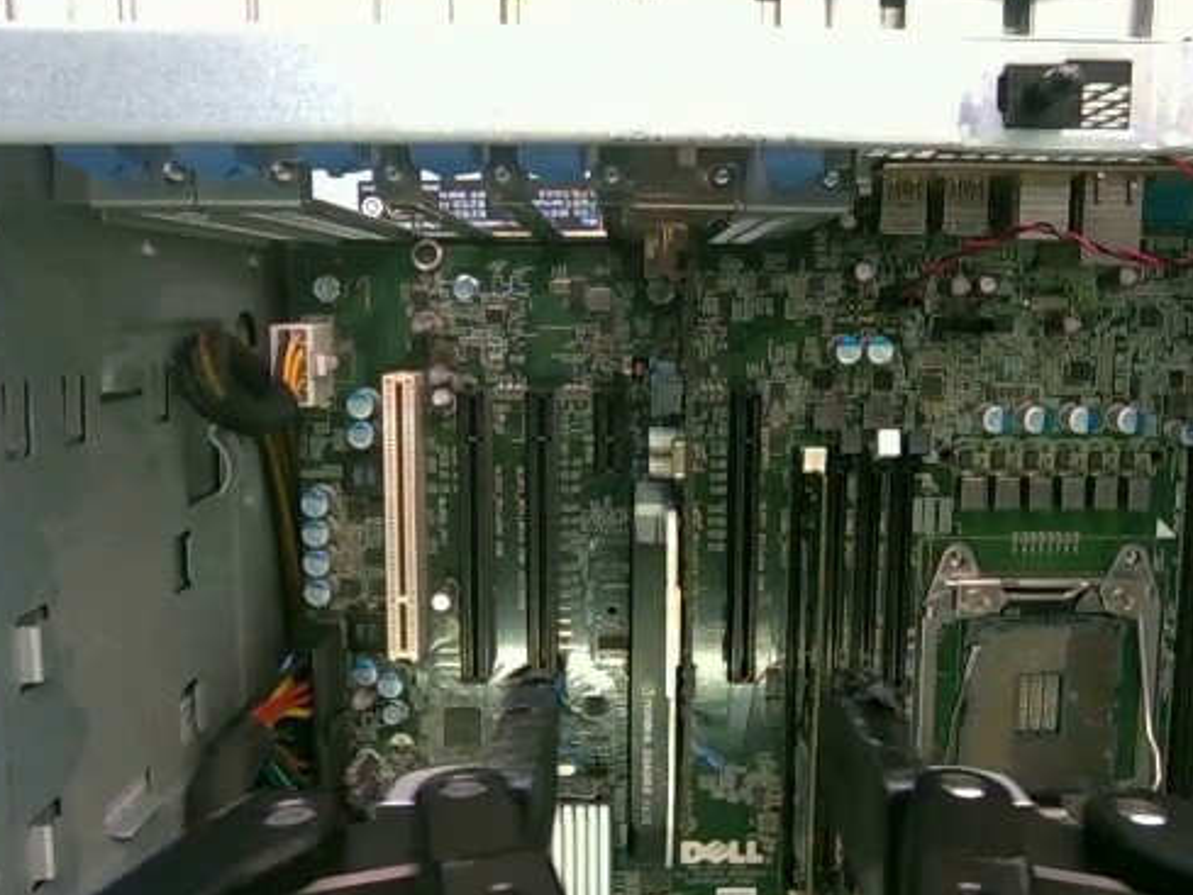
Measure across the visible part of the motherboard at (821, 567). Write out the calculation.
Physical size: about 27.4 cm
Opposite edges: (305, 594), (1189, 549)
Apparent size = sqrt((1189 - 305)^2 + (594 - 549)^2) = 885 px
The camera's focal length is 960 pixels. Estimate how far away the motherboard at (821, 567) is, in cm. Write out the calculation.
Distance from the camera = focal length * physical size / apparent size = 960 * 27.4 / 885 = 29.7 cm
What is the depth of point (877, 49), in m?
0.137
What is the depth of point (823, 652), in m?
0.299
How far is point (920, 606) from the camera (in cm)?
29.8
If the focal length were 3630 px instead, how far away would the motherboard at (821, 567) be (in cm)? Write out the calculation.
Distance from the camera = focal length * physical size / apparent size = 3630 * 27.4 / 885 = 112.4 cm
